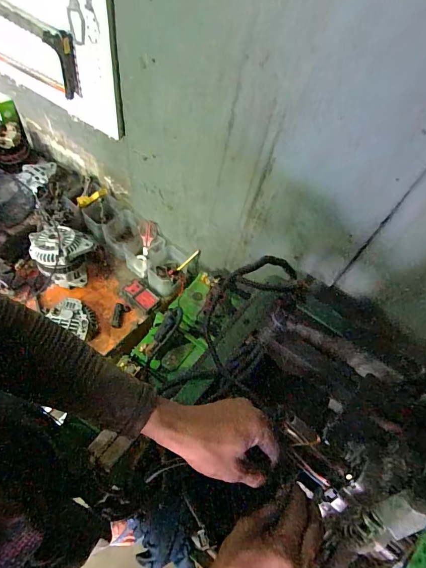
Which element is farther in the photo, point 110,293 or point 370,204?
point 110,293

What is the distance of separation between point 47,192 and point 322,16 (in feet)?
2.76

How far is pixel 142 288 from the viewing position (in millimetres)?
1048

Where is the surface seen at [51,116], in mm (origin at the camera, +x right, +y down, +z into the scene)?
(-474, -473, 1072)

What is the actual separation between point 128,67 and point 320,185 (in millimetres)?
440

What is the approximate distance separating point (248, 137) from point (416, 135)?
0.26 metres

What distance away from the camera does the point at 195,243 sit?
988 mm

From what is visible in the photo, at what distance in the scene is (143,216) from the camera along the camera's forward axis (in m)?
1.07

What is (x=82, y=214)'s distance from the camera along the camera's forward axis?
107.8 centimetres

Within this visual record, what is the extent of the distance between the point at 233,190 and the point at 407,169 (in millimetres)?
309

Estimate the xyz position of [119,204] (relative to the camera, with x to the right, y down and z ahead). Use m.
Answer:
(-0.295, -0.234, 1.125)

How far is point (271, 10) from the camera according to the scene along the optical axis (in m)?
0.56

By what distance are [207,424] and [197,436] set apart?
0.052ft

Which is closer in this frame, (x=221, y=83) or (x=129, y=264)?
(x=221, y=83)

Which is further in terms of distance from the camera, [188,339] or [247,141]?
[188,339]

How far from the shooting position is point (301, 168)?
26.60 inches

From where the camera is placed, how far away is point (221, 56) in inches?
24.92

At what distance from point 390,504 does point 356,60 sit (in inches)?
21.26

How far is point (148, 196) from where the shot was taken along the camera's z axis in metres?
0.98

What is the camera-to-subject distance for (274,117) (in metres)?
0.64

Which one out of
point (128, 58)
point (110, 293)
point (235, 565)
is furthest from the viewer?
point (110, 293)

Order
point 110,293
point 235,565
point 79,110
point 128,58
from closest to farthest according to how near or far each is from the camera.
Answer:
1. point 235,565
2. point 128,58
3. point 79,110
4. point 110,293

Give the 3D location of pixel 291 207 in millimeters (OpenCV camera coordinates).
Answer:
(139, -136, 735)
